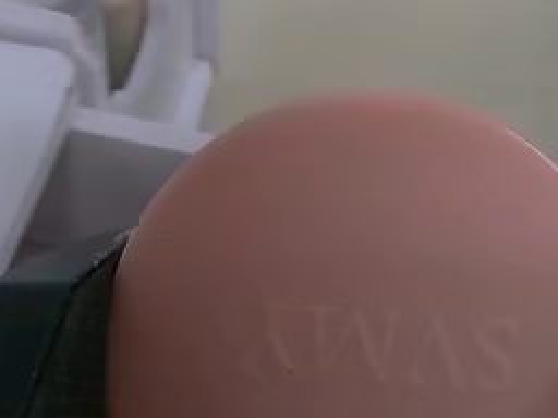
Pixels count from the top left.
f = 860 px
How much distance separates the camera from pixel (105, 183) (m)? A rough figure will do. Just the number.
0.15
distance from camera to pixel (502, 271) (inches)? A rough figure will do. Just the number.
3
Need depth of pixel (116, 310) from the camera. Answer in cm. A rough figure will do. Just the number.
8
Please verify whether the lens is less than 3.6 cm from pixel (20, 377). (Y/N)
N
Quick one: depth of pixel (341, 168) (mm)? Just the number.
80
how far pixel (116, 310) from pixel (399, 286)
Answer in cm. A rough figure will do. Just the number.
3
